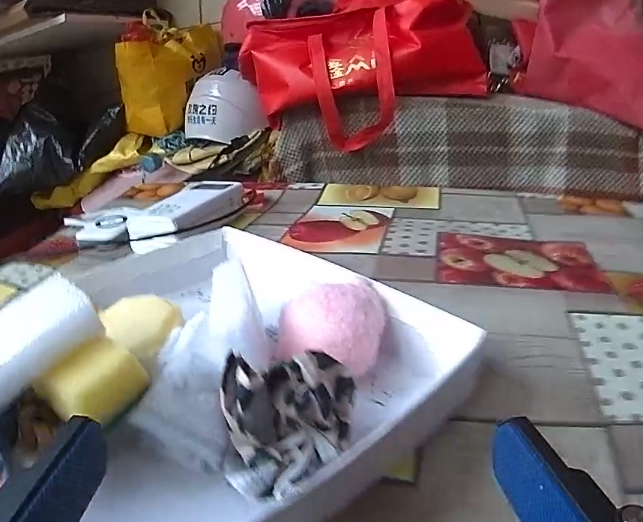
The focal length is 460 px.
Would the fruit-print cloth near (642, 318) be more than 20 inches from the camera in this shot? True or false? False.
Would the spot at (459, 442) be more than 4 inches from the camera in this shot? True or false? True.
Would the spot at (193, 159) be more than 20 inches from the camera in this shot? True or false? True.
